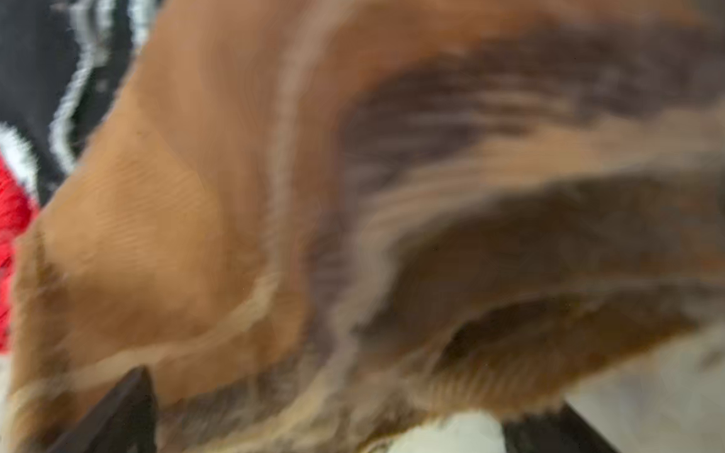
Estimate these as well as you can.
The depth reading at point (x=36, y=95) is 17.7 centimeters.
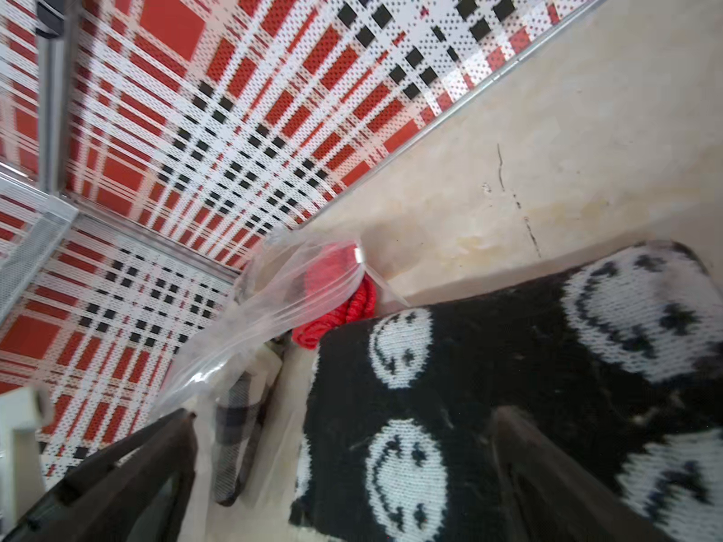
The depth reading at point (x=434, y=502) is 17.9 centimeters.
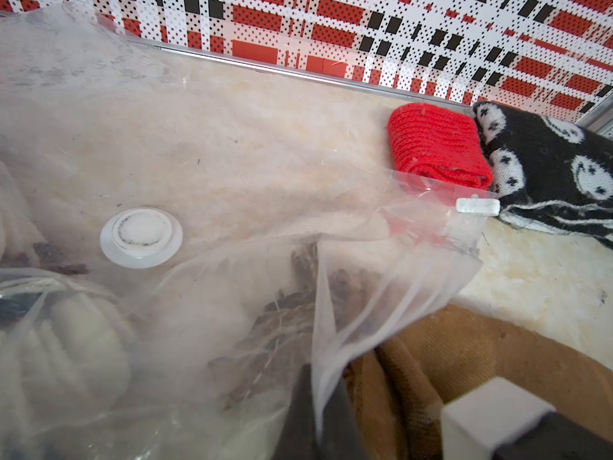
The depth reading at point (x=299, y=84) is 39.2 centimeters.
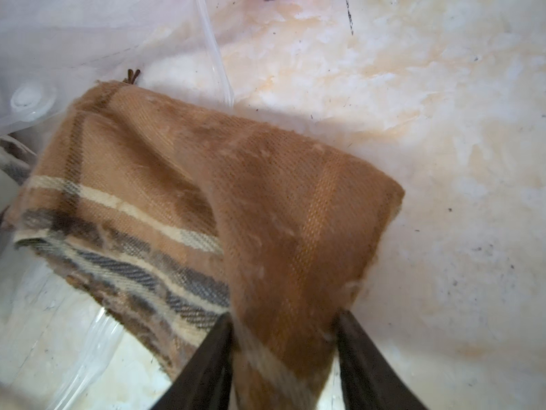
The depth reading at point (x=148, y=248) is 13.1 centimeters.
